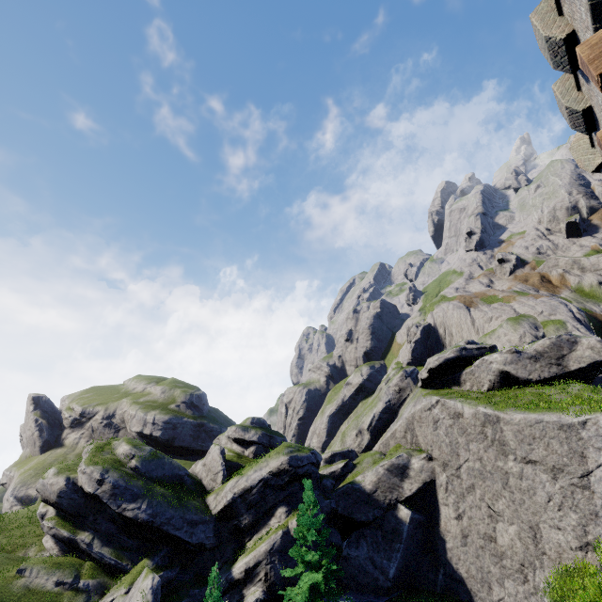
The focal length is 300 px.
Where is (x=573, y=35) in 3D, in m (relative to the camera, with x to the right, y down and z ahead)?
(7.38, -7.20, 8.16)

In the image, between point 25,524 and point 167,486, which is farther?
point 25,524

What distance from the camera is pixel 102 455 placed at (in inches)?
1211

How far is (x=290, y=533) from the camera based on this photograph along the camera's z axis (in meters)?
27.1

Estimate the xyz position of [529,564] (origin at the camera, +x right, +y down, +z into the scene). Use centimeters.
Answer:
(1784, 2064, 2355)

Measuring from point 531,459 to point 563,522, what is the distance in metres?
4.07

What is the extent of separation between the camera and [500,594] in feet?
82.7

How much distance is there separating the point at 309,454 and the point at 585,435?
22.7 meters

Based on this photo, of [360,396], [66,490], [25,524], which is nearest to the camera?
[66,490]

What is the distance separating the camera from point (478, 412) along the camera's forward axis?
2897 cm

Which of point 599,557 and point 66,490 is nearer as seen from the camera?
point 599,557

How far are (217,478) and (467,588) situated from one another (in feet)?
86.1

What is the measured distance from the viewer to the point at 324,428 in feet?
209

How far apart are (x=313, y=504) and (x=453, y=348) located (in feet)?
79.6

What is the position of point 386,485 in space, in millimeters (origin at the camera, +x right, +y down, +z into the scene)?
(9297, 20187, 32875)

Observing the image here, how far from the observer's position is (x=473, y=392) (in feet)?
109

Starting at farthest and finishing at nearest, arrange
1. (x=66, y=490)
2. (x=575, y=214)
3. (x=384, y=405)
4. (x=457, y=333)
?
(x=575, y=214) → (x=457, y=333) → (x=384, y=405) → (x=66, y=490)

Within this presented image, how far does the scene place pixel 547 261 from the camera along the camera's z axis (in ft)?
216

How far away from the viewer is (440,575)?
98.3ft

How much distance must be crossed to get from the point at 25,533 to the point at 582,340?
6358 cm

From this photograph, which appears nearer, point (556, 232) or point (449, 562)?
point (449, 562)

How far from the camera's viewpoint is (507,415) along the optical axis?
26.7m

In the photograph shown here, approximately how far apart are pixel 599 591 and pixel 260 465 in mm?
27651
